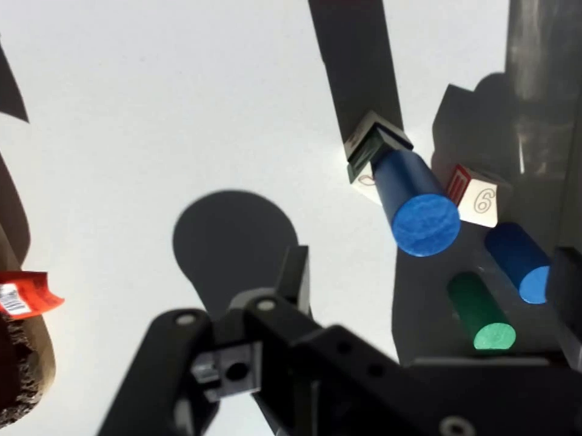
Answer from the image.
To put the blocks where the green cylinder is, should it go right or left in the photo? Right
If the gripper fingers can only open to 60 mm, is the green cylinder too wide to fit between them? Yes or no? No
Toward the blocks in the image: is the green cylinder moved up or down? Up
